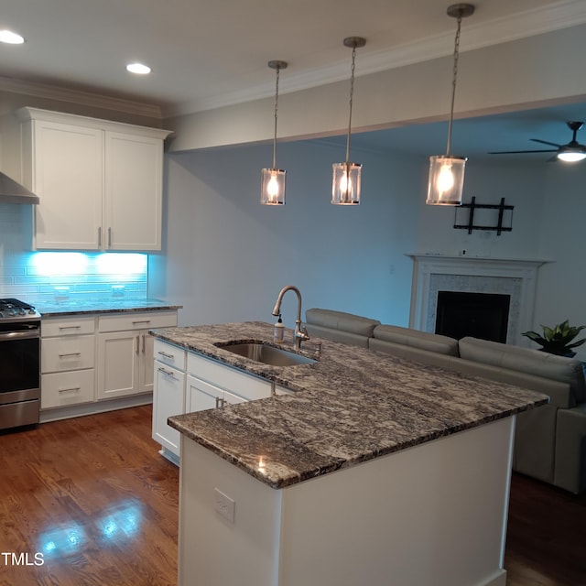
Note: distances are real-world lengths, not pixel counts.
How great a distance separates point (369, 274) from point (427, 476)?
17.2 feet

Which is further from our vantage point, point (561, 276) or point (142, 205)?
point (561, 276)

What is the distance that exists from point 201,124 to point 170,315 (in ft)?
5.51

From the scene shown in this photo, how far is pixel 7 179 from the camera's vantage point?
391 cm

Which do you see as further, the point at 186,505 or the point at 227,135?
the point at 227,135

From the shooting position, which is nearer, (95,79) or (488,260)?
(95,79)

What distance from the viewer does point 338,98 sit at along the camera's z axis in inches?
133

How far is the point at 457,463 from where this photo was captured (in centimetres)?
208

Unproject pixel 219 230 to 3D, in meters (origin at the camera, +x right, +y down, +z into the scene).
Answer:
(-0.77, -0.66, 5.56)

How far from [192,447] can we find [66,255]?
3.31 metres

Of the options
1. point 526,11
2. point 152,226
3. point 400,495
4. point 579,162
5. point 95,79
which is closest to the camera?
point 400,495

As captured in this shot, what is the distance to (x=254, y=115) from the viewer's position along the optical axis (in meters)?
4.05

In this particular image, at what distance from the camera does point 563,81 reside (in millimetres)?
2369

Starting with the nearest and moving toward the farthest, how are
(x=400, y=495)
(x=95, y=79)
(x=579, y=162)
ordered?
1. (x=400, y=495)
2. (x=95, y=79)
3. (x=579, y=162)

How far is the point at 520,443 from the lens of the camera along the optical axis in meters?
3.46

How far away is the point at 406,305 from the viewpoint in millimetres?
7660

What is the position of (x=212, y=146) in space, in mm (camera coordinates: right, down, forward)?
(-678, -1244, 4508)

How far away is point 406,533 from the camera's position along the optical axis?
6.33 ft

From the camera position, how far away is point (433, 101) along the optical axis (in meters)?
2.86

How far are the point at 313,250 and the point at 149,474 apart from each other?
3687 mm

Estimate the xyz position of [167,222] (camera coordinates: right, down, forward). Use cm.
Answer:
(-123, -69, 520)

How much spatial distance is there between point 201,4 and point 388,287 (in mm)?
5306

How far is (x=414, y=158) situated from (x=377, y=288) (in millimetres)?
1880
